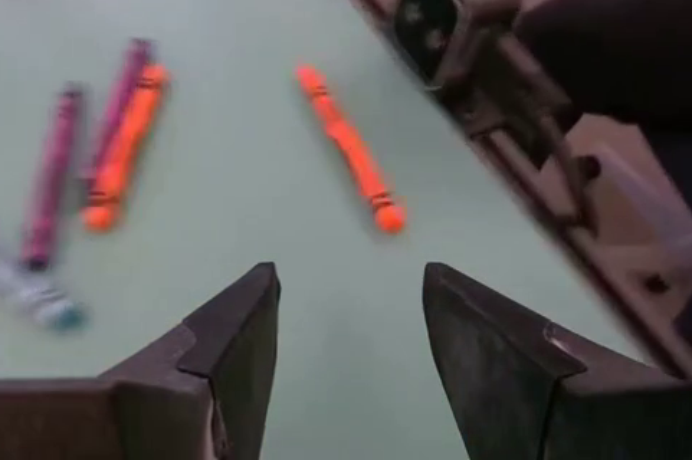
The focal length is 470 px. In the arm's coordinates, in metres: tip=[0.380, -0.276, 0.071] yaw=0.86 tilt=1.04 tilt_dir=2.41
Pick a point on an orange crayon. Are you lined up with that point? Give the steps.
Orange crayon: pixel (340, 130)
Where the gripper would land, going straight down: (335, 368)
Gap right in the image ≈ 0.004 m
Gap up in the image ≈ 0.092 m
Image right, in the arm's axes = (cos(yaw), sin(yaw)) = (cos(0.86), sin(0.86)) = (0.652, 0.758)
Image up, in the arm's axes = (-sin(yaw), cos(yaw)) = (-0.758, 0.652)
Move = gap right * image right + gap up * image up = 0.004 * (0.652, 0.758) + 0.092 * (-0.758, 0.652) = (-0.067, 0.063) m
New position = tip + move = (0.380, -0.276) + (-0.067, 0.063) = (0.313, -0.213) m
Distance to move = sqrt((-0.067)^2 + 0.063^2) = 0.092 m
Lined up (within 0.02 m)? 0.092 >= 0.02, so no
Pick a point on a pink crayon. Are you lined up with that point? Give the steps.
Pink crayon: pixel (59, 144)
Where the gripper would land, going straight down: (335, 368)
Gap right in the image ≈ -0.111 m
Gap up in the image ≈ 0.085 m
Image right, in the arm's axes = (cos(yaw), sin(yaw)) = (cos(0.86), sin(0.86)) = (0.652, 0.758)
Image up, in the arm's axes = (-sin(yaw), cos(yaw)) = (-0.758, 0.652)
Move = gap right * image right + gap up * image up = -0.111 * (0.652, 0.758) + 0.085 * (-0.758, 0.652) = (-0.137, -0.029) m
New position = tip + move = (0.380, -0.276) + (-0.137, -0.029) = (0.243, -0.305) m
Distance to move = sqrt((-0.137)^2 + (-0.029)^2) = 0.140 m
Lined up (within 0.02 m)? 0.140 >= 0.02, so no
